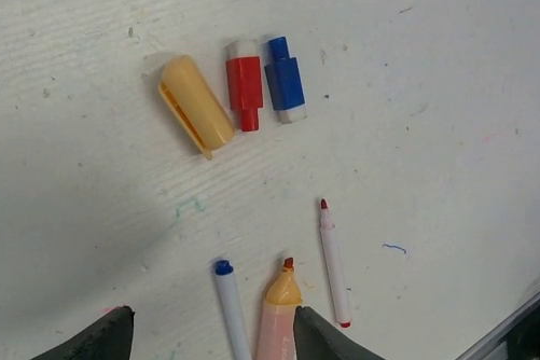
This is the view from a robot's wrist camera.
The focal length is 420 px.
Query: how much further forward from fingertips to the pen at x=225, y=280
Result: roughly 5.3 cm
